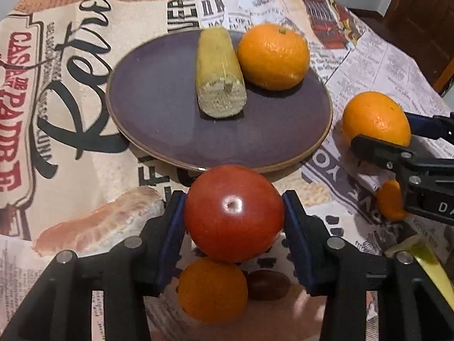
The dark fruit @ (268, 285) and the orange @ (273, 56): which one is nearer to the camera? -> The dark fruit.
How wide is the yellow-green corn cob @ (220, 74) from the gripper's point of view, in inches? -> 1.4 inches.
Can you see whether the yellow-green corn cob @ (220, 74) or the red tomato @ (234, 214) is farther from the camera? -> The yellow-green corn cob.
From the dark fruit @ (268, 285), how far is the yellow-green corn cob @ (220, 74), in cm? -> 14.3 centimeters.
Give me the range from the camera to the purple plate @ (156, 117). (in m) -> 0.178 meters.
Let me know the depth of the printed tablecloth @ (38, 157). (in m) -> 0.150 meters.
